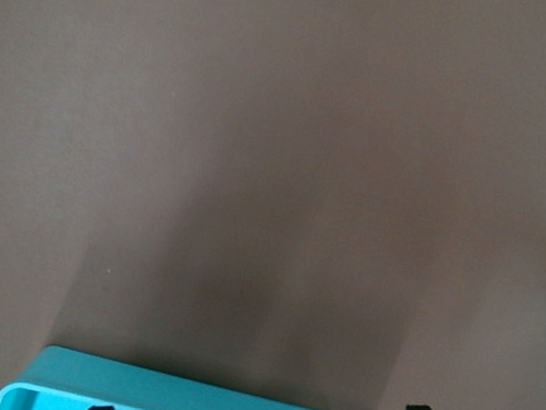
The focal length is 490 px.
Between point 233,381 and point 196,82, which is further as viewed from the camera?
point 233,381

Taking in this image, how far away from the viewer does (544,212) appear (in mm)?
551

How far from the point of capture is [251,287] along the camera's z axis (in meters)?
0.472

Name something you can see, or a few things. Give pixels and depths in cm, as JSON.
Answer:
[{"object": "teal bin", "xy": [201, 390], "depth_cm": 44.3}]

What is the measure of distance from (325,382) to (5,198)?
1.141ft

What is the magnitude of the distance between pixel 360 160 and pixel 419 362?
23.4cm

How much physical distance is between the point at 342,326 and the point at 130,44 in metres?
0.333

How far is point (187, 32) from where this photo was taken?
0.438m

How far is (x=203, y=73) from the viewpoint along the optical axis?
17.51 inches

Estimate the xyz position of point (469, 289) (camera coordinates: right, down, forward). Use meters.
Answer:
(0.221, 0.095, 0.535)

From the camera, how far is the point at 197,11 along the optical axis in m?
0.439

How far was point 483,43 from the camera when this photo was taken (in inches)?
20.15

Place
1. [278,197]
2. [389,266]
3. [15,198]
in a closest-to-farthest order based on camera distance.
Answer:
[15,198], [278,197], [389,266]

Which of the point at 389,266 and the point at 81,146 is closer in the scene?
the point at 81,146

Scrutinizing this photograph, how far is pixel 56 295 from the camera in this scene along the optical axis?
429 millimetres

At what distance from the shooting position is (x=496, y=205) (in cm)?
53.3

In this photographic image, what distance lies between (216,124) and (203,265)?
0.429 feet

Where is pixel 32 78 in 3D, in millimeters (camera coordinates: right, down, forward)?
(-197, -103, 411)
